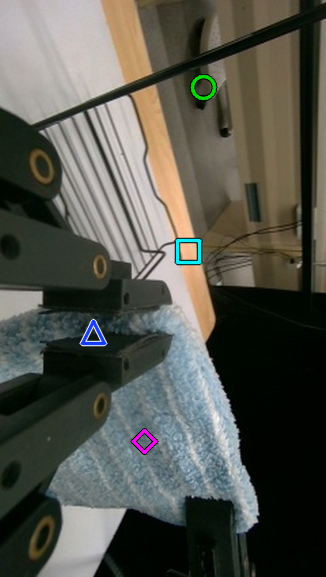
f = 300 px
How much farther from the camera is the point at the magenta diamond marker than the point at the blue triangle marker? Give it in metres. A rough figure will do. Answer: 0.04
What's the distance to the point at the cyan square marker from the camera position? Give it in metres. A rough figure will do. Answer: 0.59
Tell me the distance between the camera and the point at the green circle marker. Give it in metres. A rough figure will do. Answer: 1.58
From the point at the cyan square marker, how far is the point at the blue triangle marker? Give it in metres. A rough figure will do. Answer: 0.51
